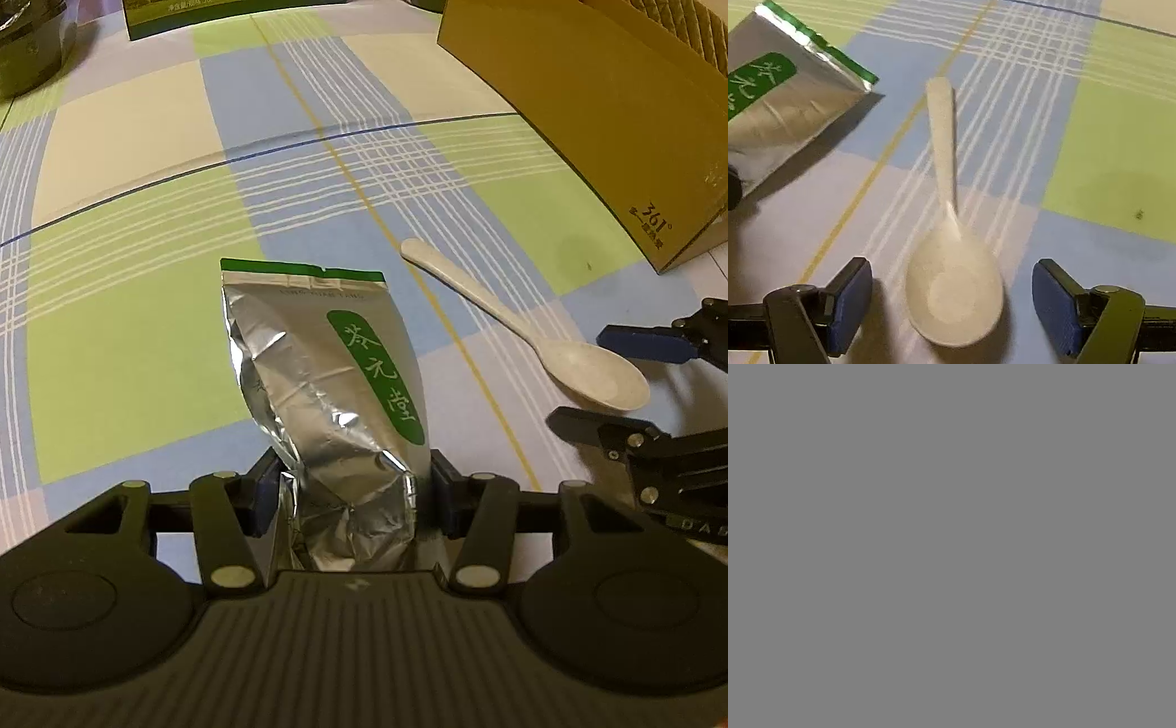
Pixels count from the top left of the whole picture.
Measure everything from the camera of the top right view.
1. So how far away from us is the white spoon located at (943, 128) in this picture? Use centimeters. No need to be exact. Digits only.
22
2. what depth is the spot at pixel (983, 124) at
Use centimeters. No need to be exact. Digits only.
22
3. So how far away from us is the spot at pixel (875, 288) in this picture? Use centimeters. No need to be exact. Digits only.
17
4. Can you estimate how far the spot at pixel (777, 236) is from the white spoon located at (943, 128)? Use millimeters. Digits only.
92
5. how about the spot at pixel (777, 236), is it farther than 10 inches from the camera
no
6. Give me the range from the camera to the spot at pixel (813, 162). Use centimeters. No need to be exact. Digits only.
21
